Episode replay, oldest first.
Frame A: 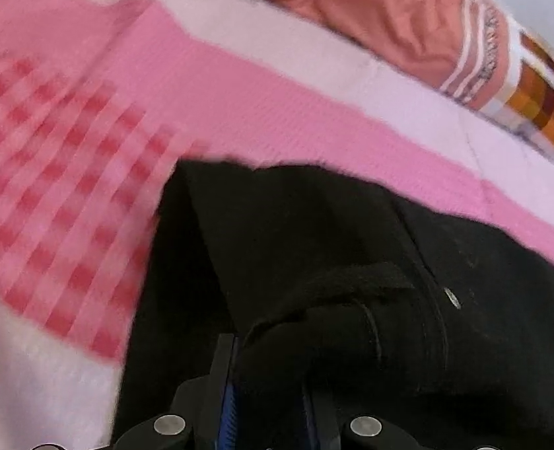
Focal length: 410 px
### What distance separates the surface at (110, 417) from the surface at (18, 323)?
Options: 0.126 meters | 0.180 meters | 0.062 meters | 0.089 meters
0.062 meters

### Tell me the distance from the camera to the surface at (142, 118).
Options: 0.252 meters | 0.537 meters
0.252 meters

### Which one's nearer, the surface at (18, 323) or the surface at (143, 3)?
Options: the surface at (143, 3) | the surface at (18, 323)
the surface at (18, 323)

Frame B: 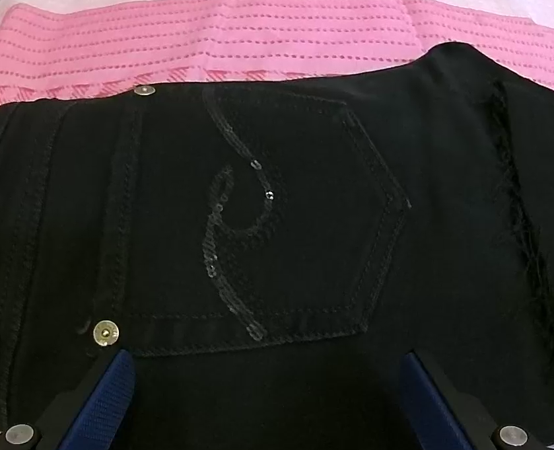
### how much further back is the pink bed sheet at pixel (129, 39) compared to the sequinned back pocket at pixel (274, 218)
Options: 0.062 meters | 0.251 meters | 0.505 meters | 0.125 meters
0.125 meters

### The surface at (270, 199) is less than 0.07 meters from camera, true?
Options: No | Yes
No

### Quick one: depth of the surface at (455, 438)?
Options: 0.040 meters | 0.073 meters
0.073 meters

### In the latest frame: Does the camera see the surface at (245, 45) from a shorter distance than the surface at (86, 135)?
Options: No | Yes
No

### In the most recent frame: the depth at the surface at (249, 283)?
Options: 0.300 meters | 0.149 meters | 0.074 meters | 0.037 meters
0.149 meters

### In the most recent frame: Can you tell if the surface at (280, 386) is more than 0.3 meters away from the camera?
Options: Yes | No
No

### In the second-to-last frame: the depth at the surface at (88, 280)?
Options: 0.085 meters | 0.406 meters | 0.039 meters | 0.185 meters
0.185 meters

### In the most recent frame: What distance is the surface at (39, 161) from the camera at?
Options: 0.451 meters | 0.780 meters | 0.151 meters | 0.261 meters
0.151 meters

